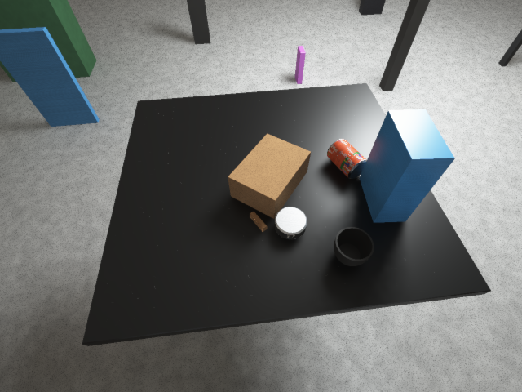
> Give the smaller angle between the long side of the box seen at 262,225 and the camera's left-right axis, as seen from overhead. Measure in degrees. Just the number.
53
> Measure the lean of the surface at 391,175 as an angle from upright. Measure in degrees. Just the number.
0
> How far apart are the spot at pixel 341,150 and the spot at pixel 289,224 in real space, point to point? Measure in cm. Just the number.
28.9
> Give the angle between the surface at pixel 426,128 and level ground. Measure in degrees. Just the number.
0
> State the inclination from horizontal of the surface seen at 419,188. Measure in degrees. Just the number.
90
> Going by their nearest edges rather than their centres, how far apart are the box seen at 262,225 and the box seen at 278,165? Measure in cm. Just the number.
1.7
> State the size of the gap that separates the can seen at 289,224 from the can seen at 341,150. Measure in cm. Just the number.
19.3
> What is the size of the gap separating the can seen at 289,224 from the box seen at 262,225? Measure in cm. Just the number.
2.2
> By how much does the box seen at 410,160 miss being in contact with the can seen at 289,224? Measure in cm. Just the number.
18.6
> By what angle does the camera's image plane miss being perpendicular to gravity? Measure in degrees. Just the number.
36
